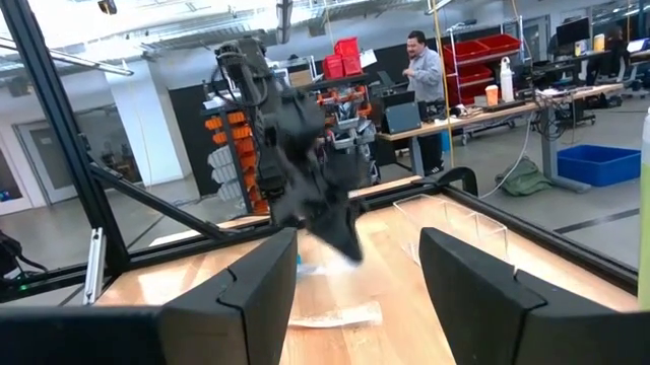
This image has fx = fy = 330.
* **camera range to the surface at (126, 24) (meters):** 3.93
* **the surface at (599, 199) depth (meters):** 2.39
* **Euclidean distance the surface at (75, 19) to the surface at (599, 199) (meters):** 5.51
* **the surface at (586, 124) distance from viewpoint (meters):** 4.16
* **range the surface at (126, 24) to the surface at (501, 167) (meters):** 4.57
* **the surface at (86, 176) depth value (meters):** 0.64
